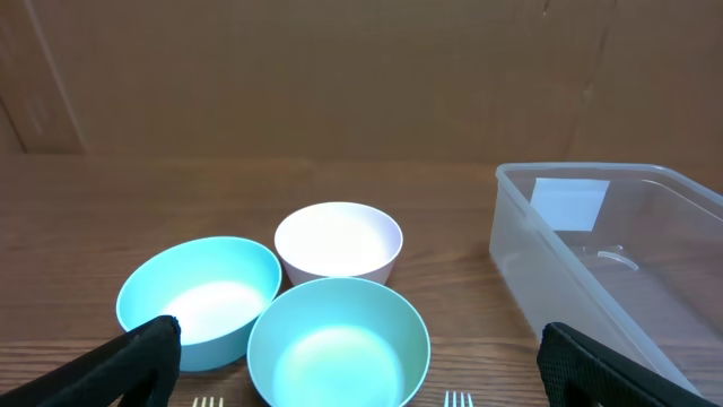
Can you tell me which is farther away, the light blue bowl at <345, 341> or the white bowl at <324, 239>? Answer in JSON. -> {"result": "white bowl"}
